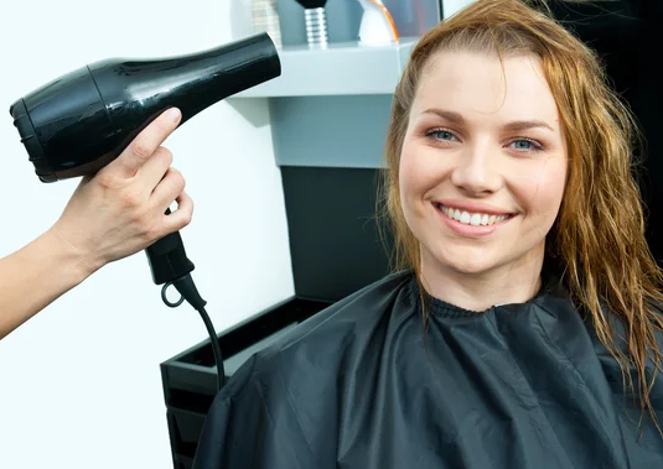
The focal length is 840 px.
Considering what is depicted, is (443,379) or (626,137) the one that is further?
(626,137)

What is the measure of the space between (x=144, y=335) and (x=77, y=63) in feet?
2.55

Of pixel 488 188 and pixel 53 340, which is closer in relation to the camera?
pixel 488 188

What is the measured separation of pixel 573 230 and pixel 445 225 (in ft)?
0.92

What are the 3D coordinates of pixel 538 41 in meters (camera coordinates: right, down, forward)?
(0.35, -0.32, 1.39)

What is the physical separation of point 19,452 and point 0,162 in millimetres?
726

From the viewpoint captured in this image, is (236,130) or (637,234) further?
(236,130)

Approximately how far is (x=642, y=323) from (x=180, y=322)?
1440 mm

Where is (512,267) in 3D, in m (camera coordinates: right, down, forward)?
(0.33, 0.06, 1.50)

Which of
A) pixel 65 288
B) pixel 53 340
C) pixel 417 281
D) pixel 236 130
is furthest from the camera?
pixel 236 130

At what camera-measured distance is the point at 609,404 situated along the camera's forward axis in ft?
4.52

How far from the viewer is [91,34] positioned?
2178 millimetres

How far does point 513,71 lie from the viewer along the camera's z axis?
4.48ft

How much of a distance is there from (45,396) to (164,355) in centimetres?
40

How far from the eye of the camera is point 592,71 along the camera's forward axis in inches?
58.6

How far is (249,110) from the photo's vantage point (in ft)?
8.97

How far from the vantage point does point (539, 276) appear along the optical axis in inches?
61.8

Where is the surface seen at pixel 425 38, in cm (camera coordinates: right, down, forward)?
(17, -35, 148)

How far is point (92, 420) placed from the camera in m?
2.28

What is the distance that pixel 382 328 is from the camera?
60.2 inches

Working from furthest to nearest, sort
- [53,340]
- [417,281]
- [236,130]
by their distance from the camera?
[236,130] > [53,340] > [417,281]

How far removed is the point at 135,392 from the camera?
238 cm

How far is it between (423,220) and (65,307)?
1.13m
